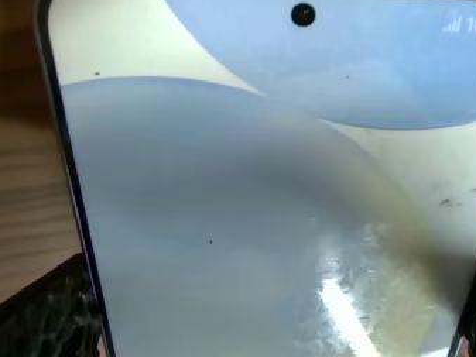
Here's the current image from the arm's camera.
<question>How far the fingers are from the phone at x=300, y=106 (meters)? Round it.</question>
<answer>0.04</answer>
